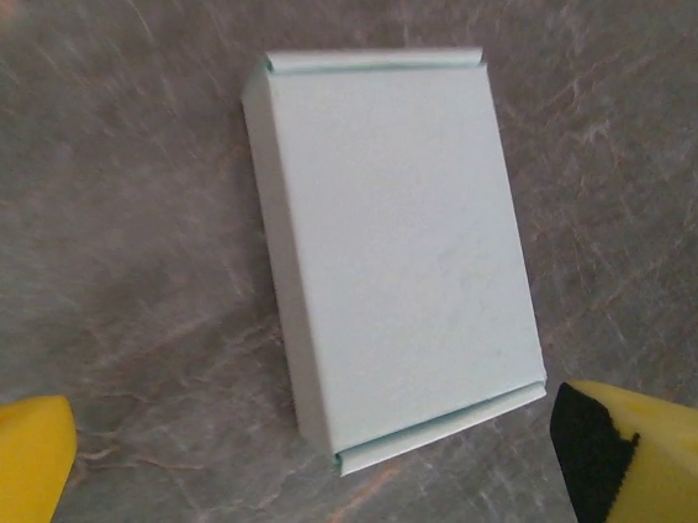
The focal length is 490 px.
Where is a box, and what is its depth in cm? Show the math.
Position in the image: (405, 253)
Endpoints: (355, 50), (430, 442)
Size in pixels = sqrt((430 - 355)^2 + (442 - 50)^2) = 399 px
Real size ≈ 15.5 cm
Depth = focal length * real size / size in pixels = 490 * 15.5 / 399 = 19.0 cm
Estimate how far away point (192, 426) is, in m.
0.198
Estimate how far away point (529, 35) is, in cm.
27.9
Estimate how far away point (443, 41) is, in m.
0.258
